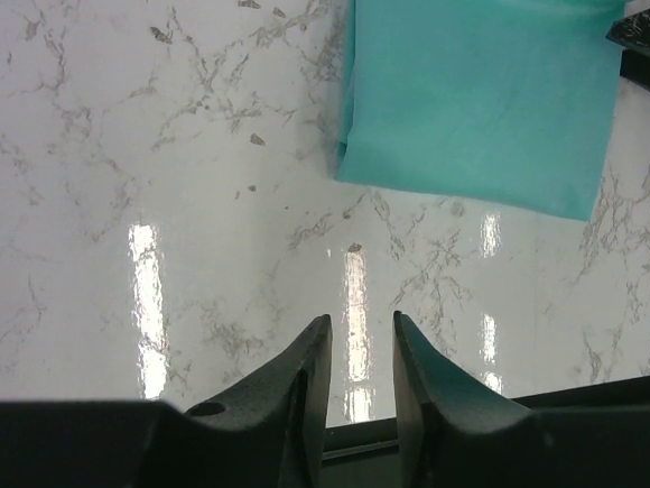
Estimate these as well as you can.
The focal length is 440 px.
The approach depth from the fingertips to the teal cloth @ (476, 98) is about 22.6 cm.
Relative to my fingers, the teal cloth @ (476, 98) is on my right.
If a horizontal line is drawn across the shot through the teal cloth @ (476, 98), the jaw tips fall below it.
